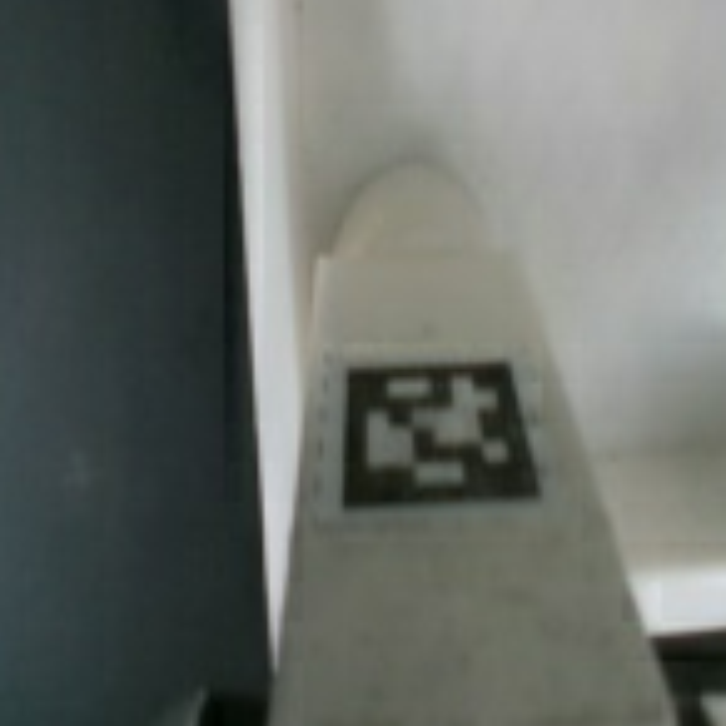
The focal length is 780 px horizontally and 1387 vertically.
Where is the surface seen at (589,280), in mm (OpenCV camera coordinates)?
(42, -9, 143)

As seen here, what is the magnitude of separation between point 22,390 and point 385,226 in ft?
0.236

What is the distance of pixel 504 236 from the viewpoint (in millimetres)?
141

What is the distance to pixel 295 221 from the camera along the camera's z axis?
140 mm

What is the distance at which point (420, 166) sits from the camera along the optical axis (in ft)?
0.454

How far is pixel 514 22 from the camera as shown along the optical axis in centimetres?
13.3

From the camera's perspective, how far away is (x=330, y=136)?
0.137 meters

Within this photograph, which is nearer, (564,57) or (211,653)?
(564,57)

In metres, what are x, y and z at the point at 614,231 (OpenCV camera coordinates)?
(0.046, -0.014, 0.141)

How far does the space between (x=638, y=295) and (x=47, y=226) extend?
108 mm

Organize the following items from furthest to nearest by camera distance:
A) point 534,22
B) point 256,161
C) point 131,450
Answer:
point 131,450
point 534,22
point 256,161

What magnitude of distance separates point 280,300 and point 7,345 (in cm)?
6.3

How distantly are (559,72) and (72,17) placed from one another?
0.277 feet

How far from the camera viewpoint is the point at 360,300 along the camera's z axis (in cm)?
10.0

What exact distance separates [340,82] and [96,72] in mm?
43

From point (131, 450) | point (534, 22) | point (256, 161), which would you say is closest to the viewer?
point (256, 161)

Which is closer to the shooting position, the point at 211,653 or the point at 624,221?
the point at 624,221

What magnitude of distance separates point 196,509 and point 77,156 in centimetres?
4.4

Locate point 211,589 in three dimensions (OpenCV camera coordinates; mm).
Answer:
(-31, 26, 161)

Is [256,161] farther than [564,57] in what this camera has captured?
No

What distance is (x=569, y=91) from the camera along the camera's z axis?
5.36 inches

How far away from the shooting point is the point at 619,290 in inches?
5.66

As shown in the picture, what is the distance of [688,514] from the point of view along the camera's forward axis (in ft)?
0.458
